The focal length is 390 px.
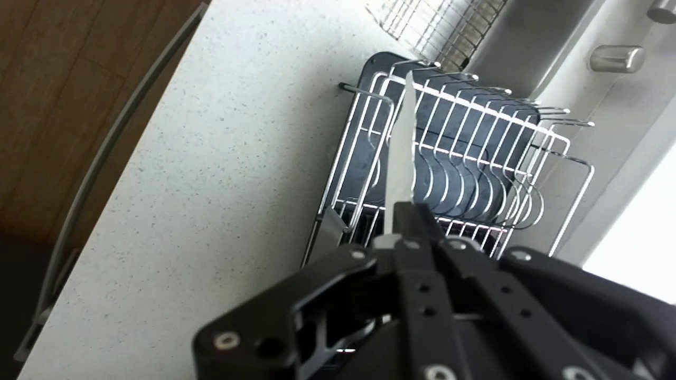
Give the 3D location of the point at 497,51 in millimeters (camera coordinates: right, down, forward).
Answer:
(319, -285, 790)

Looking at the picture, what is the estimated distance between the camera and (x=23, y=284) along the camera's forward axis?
1069 millimetres

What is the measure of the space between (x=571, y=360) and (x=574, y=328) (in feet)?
0.13

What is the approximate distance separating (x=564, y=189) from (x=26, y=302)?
131.7 centimetres

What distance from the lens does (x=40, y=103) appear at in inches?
44.29

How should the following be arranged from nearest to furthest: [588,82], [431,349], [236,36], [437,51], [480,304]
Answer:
1. [431,349]
2. [480,304]
3. [236,36]
4. [588,82]
5. [437,51]

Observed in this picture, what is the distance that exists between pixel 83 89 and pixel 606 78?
1.33 meters

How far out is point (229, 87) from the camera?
48.6 centimetres

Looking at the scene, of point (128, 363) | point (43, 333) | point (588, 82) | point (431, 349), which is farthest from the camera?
point (588, 82)

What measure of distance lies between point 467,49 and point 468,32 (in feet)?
0.11

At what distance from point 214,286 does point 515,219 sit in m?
0.49

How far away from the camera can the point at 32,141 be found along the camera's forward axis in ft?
3.76

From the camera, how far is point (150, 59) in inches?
46.18

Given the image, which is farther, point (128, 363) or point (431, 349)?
point (128, 363)

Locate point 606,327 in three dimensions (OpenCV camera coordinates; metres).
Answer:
(0.068, 0.035, 0.100)

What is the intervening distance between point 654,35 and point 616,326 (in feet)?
2.77

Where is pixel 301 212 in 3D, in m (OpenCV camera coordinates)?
(-0.059, 0.031, 0.580)

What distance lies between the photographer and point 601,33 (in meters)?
0.68

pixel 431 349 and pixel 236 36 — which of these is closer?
pixel 431 349

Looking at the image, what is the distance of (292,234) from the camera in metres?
0.59

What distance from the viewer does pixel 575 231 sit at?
66.2 centimetres

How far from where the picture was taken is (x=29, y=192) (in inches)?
46.61

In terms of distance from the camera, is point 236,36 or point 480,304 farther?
point 236,36
